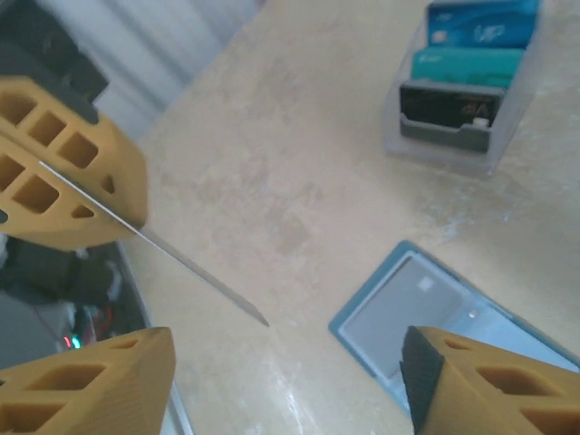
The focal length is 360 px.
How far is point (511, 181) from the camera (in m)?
0.297
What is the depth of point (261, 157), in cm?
46.9
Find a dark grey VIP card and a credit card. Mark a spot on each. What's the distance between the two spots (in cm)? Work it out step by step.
Dark grey VIP card: at (448, 104), depth ≈ 30.6 cm
Credit card: at (486, 67), depth ≈ 29.3 cm
Difference across the image ≈ 3.8 cm
Depth difference = 30.6 - 29.3 = 1.3 cm
Straight-line distance = √(difference across the image² + depth difference²) = √(3.8² + 1.3²) = 4.0 cm
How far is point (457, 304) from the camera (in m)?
0.271
